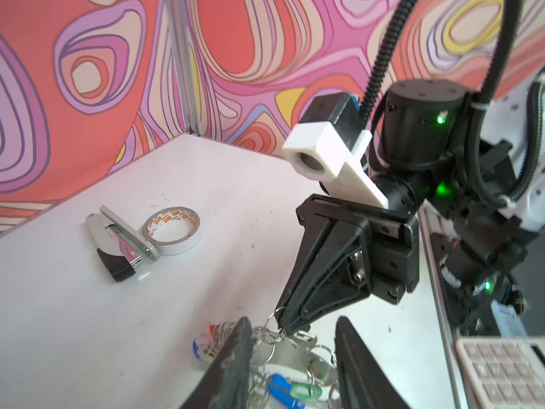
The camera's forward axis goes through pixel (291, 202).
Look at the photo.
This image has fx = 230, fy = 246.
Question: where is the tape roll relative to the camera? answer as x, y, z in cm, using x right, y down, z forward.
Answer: [-23.0, 4.9, 42.6]

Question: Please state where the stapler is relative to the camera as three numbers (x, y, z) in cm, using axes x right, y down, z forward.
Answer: [-27.6, 6.1, 36.3]

